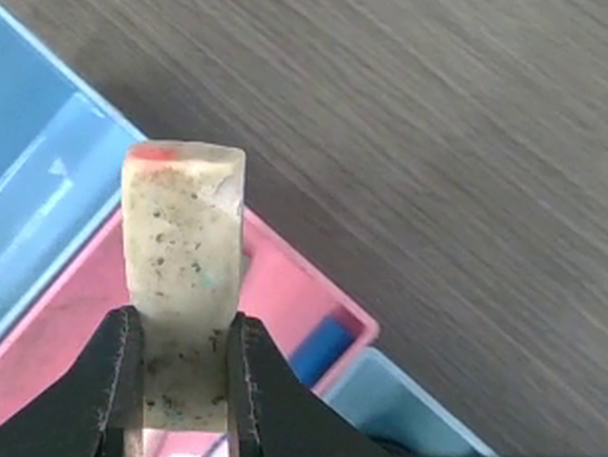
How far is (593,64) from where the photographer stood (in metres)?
0.282

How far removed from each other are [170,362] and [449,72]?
18.4cm

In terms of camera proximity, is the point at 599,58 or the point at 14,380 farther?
the point at 599,58

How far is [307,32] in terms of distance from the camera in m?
0.290

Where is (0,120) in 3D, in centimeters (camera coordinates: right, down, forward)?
(-10.7, -3.8, 26.5)

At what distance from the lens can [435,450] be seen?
26.5 centimetres

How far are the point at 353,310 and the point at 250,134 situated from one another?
105 millimetres

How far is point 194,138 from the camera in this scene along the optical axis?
288 millimetres

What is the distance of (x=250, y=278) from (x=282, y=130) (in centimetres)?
5.5

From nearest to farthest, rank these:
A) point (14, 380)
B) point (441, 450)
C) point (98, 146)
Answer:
point (14, 380)
point (441, 450)
point (98, 146)

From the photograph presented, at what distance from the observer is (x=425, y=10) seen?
0.288m

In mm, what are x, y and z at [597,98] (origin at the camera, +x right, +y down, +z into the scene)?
(99, -44, 280)

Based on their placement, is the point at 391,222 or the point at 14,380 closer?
the point at 14,380

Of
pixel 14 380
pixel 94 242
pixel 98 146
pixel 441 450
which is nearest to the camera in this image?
pixel 94 242

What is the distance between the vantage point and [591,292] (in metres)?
0.272

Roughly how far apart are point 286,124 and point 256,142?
1.3 cm

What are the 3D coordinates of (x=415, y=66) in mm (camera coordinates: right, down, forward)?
(39, -58, 286)

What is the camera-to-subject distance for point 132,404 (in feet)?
0.313

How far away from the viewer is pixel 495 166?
279 mm

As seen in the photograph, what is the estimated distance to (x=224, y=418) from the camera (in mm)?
141

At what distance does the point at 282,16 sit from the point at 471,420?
158 millimetres

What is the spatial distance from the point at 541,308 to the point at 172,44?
16.2cm

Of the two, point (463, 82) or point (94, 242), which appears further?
point (463, 82)
